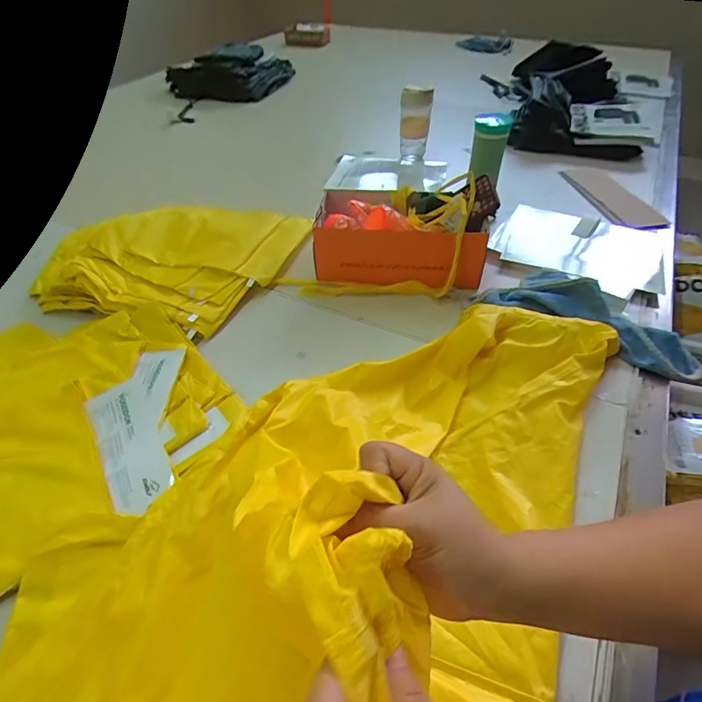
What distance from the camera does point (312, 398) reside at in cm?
56.8

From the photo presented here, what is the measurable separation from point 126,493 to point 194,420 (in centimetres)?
11.5

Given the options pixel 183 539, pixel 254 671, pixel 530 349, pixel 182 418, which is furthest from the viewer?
pixel 530 349

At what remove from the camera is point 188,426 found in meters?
0.573

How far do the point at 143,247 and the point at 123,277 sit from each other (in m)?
0.093

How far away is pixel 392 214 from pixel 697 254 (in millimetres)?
1503

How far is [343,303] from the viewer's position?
2.629ft

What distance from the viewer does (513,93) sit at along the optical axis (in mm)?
1699

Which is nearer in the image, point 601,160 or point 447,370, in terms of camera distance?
point 447,370

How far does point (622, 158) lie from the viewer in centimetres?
131.1

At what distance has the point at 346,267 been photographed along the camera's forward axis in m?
0.802

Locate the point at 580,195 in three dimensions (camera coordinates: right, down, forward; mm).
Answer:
(589, -398, 1116)

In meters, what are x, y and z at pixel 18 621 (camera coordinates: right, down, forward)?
(-0.330, 0.268, 0.432)

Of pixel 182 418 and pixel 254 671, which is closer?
pixel 254 671

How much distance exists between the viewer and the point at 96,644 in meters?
0.406

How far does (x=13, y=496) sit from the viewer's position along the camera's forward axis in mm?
520

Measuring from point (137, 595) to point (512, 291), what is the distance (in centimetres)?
70.8

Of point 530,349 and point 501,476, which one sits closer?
point 501,476

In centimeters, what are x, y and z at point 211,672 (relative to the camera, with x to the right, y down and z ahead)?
(-12.6, 28.9, 39.1)

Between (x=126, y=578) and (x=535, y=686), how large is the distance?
1.286 feet

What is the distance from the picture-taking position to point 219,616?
16.30 inches

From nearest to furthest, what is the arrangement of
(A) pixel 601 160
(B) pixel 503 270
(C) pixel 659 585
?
(C) pixel 659 585 → (B) pixel 503 270 → (A) pixel 601 160

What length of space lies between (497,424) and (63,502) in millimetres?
531
